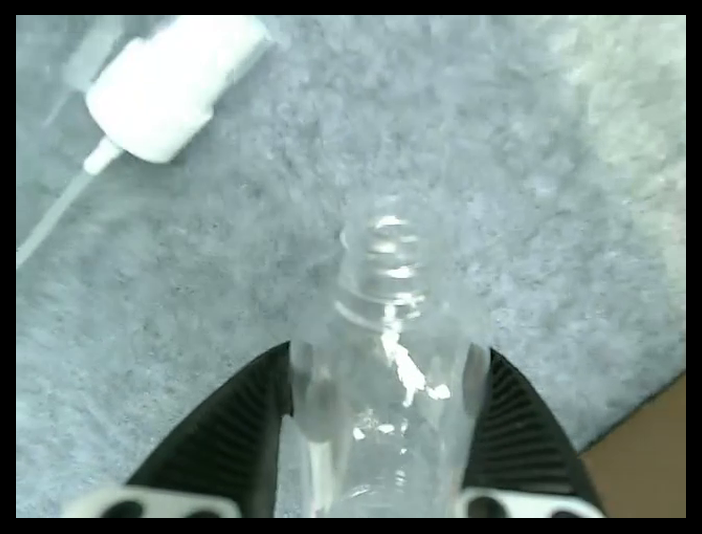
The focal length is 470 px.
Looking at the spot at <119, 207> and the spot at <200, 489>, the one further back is the spot at <119, 207>.
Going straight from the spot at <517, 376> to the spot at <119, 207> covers 11.9 cm.
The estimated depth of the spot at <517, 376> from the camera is 11.0 cm.
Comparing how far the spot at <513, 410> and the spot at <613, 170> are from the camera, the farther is the spot at <613, 170>.
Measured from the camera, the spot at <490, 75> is 11.6 cm away.
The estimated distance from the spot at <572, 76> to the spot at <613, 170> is 2.8 cm.
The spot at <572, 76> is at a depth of 11.5 cm.
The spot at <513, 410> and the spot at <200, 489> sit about 6.2 cm from each other.
